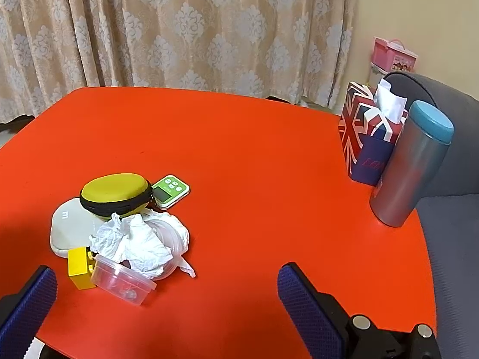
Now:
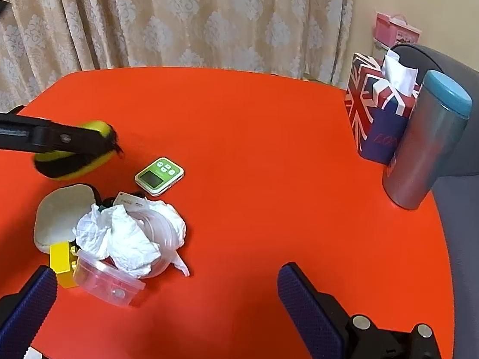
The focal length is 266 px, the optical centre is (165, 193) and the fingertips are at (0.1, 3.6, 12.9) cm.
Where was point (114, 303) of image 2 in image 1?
[128, 302]
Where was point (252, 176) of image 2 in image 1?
[251, 194]
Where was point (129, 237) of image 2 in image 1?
[145, 242]
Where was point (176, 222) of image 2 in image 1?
[181, 231]
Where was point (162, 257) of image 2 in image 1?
[172, 260]
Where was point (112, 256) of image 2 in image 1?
[128, 259]
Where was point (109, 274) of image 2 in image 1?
[127, 275]
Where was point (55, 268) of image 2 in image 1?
[73, 270]
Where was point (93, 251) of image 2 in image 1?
[109, 256]
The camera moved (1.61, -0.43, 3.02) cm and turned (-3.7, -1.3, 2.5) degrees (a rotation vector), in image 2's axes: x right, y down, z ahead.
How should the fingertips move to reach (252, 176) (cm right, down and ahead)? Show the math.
Match in image 1: (251, 194)
Lens distortion: small
With the camera's turn undone = (251, 194) rotated by (3.7, 1.3, -2.5) degrees = (258, 173)
Shift in x = 258 - 252 = 6 px, too small to triangulate
Depth ≈ 28.8 cm
Right of the camera ≈ 9.8 cm
Down from the camera ≈ -1.9 cm
Offset = (right, down, depth) - fingertips = (9.8, -1.9, 28.8) - (0.1, 3.6, 12.9) = (9.7, -5.5, 15.9) cm
Between the fingers? no
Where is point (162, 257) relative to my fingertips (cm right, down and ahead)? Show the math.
Match in image 1: (172, 260)
Lens distortion: small
With the camera's turn undone = (172, 260) rotated by (3.7, 1.3, -2.5) degrees = (180, 242)
Shift in x = 180 - 162 = 18 px
Pixels from centre = 180 - 165 = 15 px
Depth = (focal length * move right - pixels from centre * move ahead) / shift = (266 * 1.61 - 15 * 3.02) / 18 = (428.26 - 45.3) / 18 = 382.96 / 18 = 21.3 cm
Right of the camera ≈ -0.3 cm
Down from the camera ≈ 5.3 cm
Offset = (right, down, depth) - fingertips = (-0.3, 5.3, 21.3) - (0.1, 3.6, 12.9) = (-0.4, 1.7, 8.4) cm
Between the fingers? no
